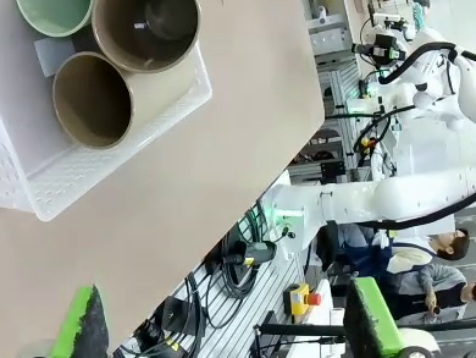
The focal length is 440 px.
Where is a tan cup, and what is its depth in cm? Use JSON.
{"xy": [104, 102], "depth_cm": 41.2}
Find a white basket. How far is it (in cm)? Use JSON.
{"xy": [6, 147], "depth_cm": 25.8}
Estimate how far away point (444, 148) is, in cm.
253.8
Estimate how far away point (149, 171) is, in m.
0.499
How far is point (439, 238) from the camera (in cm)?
264.6
